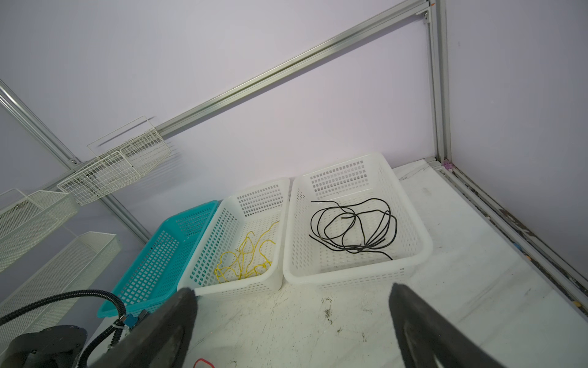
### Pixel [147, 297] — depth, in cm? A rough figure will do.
Approximately 64 cm.

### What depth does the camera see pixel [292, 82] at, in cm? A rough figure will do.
Approximately 57 cm.

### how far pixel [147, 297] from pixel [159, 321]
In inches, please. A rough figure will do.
Approximately 30 in.

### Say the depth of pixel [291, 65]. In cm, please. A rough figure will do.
Approximately 54 cm.

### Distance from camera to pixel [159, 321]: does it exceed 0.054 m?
Yes.

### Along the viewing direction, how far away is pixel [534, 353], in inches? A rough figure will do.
Approximately 11 in.

